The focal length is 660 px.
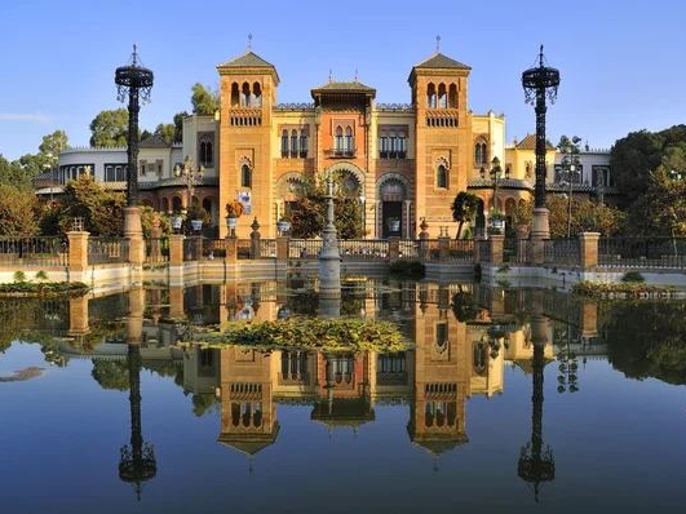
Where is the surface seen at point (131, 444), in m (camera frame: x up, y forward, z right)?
(-1.66, 5.82, -1.87)

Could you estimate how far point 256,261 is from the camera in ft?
107

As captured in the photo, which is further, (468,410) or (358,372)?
(358,372)

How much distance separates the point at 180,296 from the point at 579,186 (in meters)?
44.9

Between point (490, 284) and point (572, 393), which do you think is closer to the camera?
point (572, 393)

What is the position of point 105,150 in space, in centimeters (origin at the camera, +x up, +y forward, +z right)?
(961, 5952, -2143)

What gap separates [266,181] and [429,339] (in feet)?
135

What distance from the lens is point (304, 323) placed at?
464 inches

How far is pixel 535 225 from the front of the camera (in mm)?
26524

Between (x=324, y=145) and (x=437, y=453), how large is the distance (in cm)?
4732

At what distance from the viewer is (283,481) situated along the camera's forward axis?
500cm

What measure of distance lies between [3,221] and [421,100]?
32938mm

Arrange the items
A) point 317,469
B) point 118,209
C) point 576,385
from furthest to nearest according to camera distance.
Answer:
point 118,209
point 576,385
point 317,469

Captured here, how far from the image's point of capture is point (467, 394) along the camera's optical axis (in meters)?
7.62

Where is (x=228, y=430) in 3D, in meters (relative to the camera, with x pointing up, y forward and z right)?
(-1.66, 6.31, -1.10)

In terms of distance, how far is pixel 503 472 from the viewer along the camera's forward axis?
205 inches

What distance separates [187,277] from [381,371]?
2014 centimetres

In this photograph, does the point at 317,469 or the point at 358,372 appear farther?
the point at 358,372

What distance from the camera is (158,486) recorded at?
4.92 metres

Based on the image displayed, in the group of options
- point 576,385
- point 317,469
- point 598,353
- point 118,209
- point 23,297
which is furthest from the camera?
point 118,209

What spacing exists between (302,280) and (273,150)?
26.4 metres

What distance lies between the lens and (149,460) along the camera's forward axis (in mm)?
5435

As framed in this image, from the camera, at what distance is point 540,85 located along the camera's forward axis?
2785 centimetres
